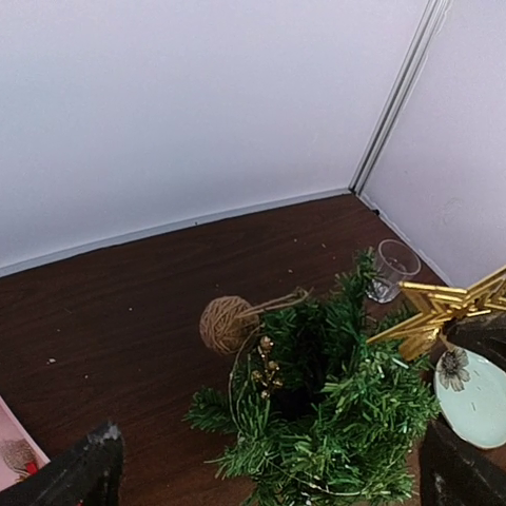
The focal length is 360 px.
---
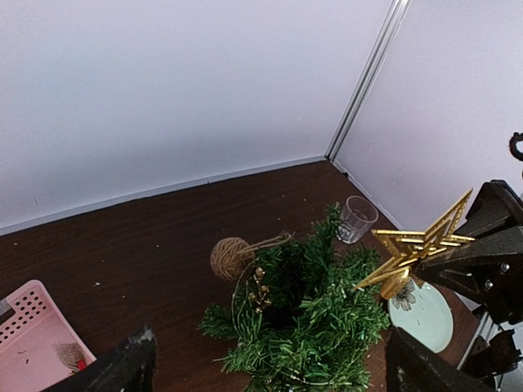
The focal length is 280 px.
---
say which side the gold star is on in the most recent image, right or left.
right
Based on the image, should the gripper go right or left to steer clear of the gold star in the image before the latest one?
left
